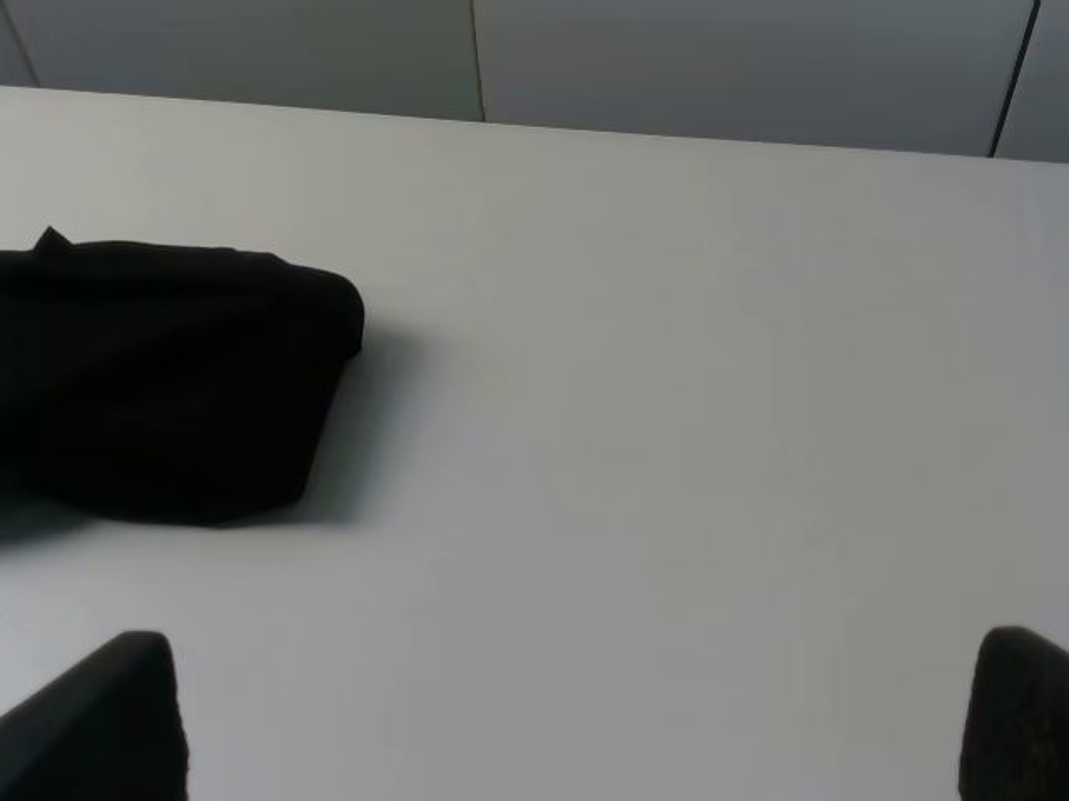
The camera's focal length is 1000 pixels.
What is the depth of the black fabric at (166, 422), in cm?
51.8
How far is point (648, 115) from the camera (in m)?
0.77
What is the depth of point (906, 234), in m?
0.57
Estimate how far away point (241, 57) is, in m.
0.83
